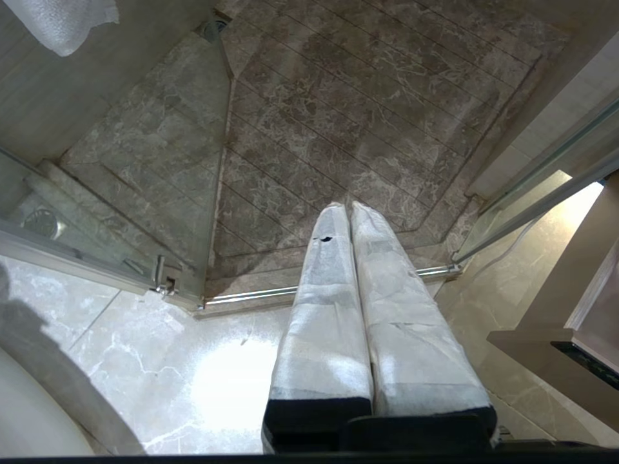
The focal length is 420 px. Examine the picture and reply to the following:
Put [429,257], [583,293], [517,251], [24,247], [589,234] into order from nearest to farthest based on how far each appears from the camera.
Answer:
[24,247] < [583,293] < [589,234] < [429,257] < [517,251]

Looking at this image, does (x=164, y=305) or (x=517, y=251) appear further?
(x=517, y=251)

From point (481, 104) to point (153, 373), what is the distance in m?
0.949

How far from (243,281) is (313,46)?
2.025 feet

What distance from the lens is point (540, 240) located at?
1.044 m

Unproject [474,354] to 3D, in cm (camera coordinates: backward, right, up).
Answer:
(-90.5, 35.6, -26.7)

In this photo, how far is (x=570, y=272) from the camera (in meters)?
0.609

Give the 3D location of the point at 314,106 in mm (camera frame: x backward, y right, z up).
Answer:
(-1016, 9, 299)

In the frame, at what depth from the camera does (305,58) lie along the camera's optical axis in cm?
105.5

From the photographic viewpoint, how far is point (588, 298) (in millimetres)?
532

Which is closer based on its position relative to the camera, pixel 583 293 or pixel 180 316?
pixel 583 293

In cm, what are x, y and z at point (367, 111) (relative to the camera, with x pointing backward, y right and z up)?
(-101.0, 13.7, 28.7)

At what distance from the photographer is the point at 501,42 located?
3.503 ft

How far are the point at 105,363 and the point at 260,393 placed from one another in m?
0.312

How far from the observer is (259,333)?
862 millimetres

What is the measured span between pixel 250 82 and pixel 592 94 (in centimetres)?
72.3

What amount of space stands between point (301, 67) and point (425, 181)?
41.5cm

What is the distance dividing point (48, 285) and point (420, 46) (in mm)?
1025

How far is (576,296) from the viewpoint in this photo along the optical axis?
54.9 centimetres

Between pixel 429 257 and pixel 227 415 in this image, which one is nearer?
pixel 227 415

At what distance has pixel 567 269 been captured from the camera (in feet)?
2.066

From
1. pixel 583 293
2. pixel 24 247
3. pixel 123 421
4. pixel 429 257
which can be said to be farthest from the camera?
pixel 429 257

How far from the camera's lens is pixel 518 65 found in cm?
104.8
